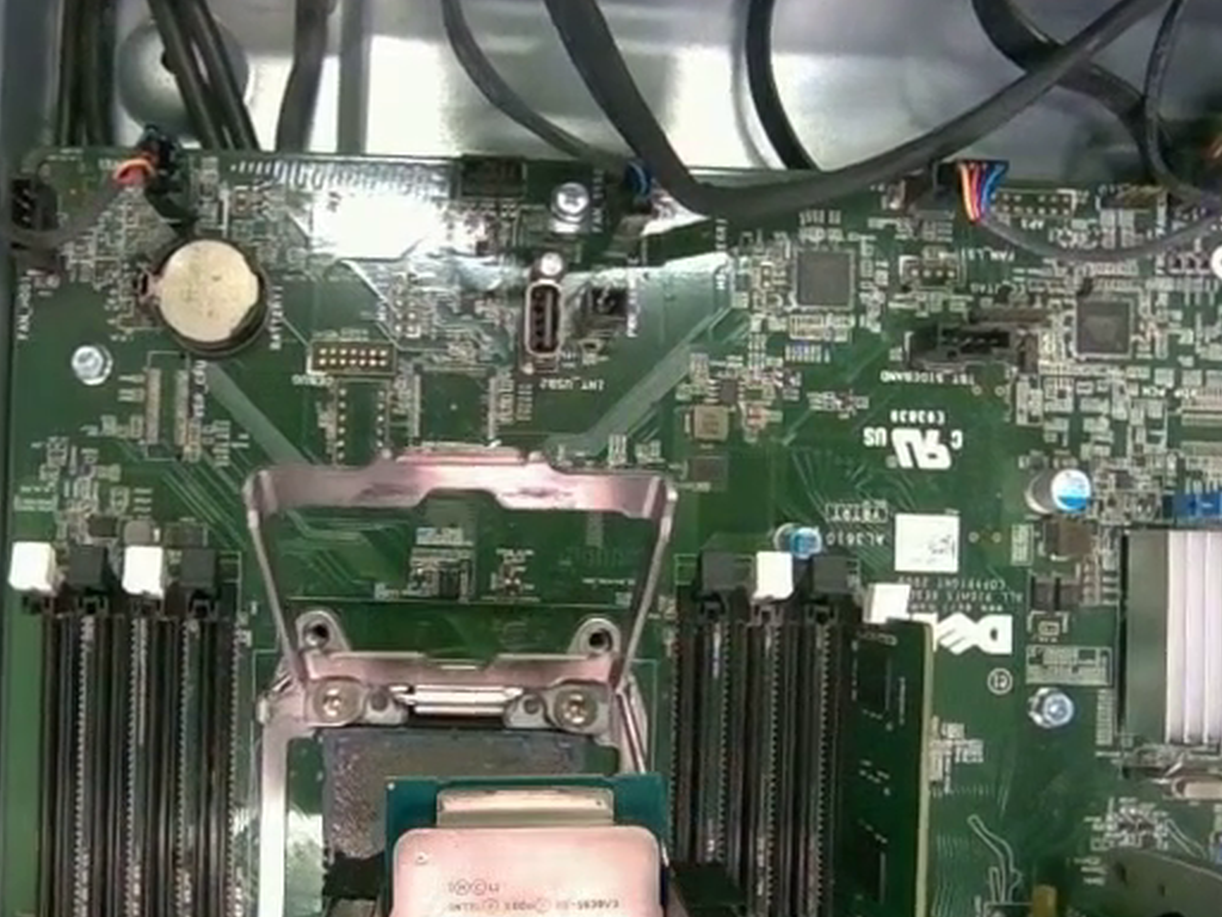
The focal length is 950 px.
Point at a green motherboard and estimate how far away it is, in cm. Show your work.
Location: (891, 433)
Endpoints: (15, 591), (1134, 591)
Apparent span = 1134 - 15 = 1119 px
Real span ≈ 22.2 cm
Depth = focal length * real span / apparent span = 950 * 22.2 / 1119 = 18.8 cm
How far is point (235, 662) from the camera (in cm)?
18.9
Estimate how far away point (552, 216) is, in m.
0.192
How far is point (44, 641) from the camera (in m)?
0.185
